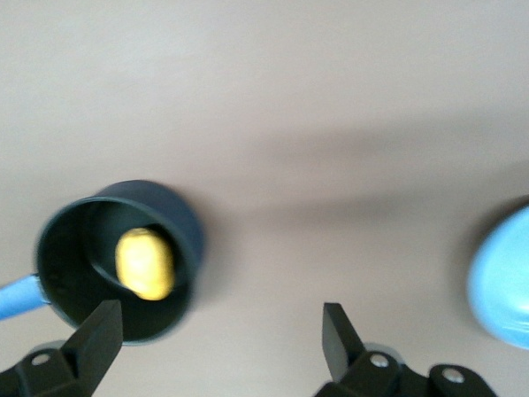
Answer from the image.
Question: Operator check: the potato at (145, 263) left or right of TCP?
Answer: left

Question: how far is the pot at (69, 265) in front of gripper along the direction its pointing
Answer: 0.228m

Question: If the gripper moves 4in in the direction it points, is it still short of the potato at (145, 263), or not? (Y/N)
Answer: Y

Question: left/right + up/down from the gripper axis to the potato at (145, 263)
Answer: left by 0.101m / down by 0.051m

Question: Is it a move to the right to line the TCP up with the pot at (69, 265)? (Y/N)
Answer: N

